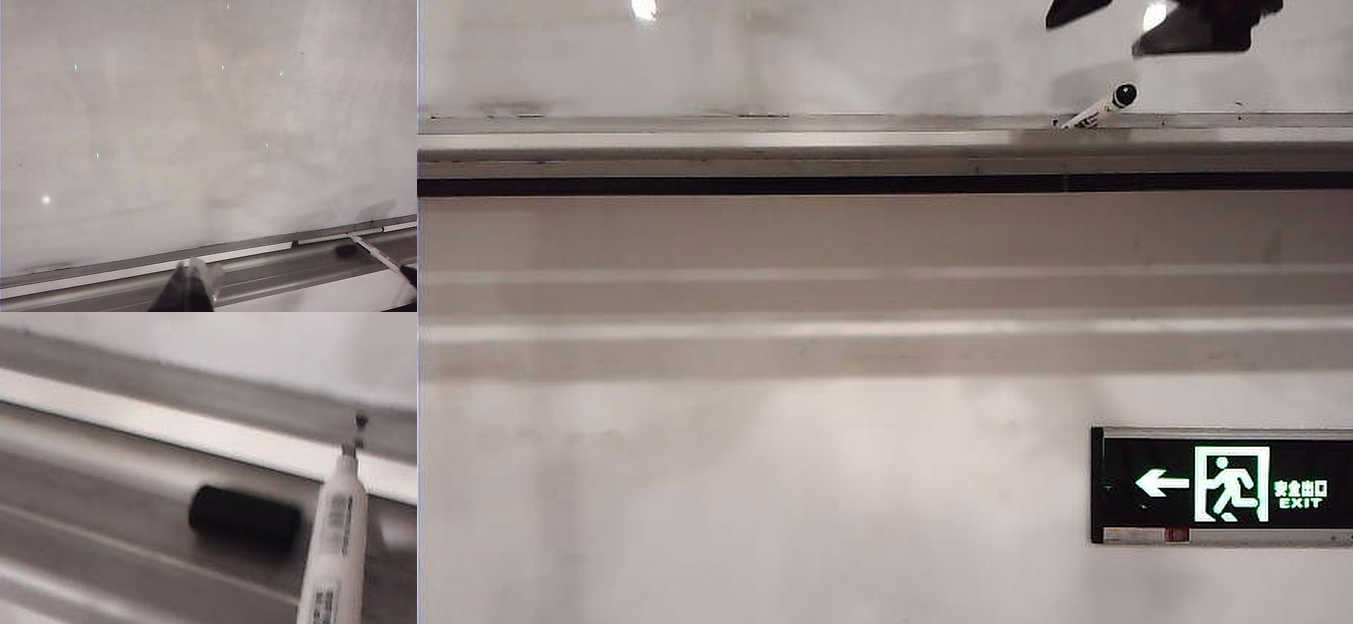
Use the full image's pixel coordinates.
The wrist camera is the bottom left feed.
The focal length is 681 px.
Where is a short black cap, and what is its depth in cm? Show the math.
Position in the image: (245, 513)
Edges: (191, 507), (297, 529)
Apparent size = √((297 − 191)² + (529 − 507)²) = 108 px
Real size ≈ 3.3 cm
Distance from the camera = focal length × real size ÷ apparent size = 681 × 3.3 ÷ 108 = 20.8 cm
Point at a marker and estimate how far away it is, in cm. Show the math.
Position in the image: (329, 608)
Edges: (303, 576), (364, 580)
Apparent size = √((364 − 303)² + (580 − 576)²) = 61 px
Real size ≈ 1.5 cm
Distance from the camera = focal length × real size ÷ apparent size = 681 × 1.5 ÷ 61 = 16.7 cm
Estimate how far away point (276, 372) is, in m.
0.206
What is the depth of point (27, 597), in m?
0.196
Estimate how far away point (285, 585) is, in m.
0.194
